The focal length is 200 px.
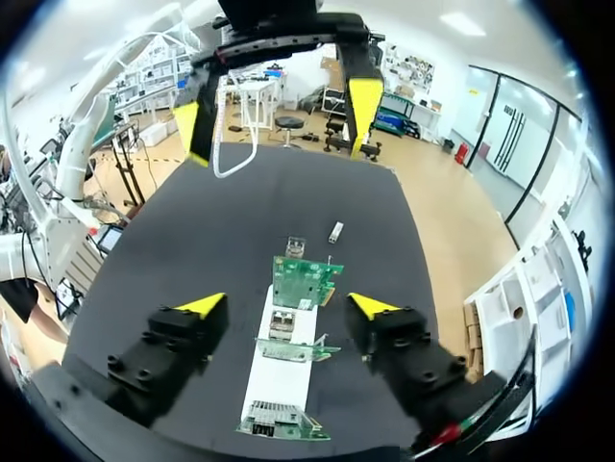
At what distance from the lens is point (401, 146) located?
285.3 centimetres

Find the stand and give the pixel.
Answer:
[280, 380]

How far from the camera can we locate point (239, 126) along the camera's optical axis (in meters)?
2.70

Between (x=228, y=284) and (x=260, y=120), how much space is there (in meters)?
2.95

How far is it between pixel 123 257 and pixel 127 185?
4.736 ft

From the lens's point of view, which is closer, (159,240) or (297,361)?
(297,361)

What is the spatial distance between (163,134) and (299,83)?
2574mm

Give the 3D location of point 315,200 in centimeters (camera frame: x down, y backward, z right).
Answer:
(-5.6, -47.4, 5.0)

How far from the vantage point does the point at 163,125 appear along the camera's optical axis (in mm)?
2329

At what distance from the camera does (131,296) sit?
257 mm

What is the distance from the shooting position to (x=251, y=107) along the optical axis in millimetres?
2836

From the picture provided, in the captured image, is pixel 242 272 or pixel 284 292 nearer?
pixel 284 292

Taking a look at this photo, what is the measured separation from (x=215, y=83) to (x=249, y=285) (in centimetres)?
28.5

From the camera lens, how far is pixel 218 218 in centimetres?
40.7

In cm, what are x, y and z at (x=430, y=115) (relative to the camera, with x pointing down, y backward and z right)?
(-238.4, -325.7, 298.0)

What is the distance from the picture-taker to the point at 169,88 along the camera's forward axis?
237.9 cm

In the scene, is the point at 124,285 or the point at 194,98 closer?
the point at 194,98

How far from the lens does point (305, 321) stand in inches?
10.92
